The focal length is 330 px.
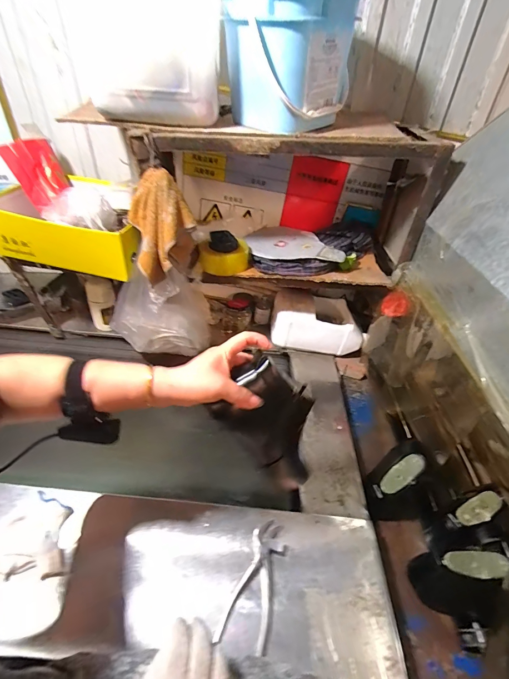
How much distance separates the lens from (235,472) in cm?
67.2

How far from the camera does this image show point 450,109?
0.792 metres

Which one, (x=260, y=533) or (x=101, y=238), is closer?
(x=260, y=533)

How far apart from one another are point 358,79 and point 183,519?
3.418ft

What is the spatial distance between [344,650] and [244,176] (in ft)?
3.325

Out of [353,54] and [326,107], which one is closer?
[326,107]

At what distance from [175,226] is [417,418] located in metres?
0.755

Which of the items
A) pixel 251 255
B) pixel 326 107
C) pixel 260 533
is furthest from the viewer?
pixel 251 255

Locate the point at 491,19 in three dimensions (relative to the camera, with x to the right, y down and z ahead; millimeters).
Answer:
(507, -684, 696)

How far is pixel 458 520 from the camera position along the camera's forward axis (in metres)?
0.603

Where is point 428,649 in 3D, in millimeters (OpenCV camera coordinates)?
(287, 513, 537)

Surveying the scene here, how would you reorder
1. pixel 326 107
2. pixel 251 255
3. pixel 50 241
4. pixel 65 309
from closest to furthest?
pixel 326 107
pixel 50 241
pixel 251 255
pixel 65 309

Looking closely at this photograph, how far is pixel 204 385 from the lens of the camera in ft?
1.315

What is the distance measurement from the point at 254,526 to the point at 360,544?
0.188m

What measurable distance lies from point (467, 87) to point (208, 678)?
1164mm

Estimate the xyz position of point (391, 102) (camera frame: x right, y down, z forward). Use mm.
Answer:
(338, -585, 802)

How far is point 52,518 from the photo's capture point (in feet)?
1.831

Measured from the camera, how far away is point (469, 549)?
0.563 metres

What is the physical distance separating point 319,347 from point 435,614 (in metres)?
0.628

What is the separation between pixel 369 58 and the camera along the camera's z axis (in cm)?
75.3

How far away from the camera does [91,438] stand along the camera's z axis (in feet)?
1.392

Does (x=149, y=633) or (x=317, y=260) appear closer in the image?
(x=149, y=633)

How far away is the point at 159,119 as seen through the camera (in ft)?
1.980
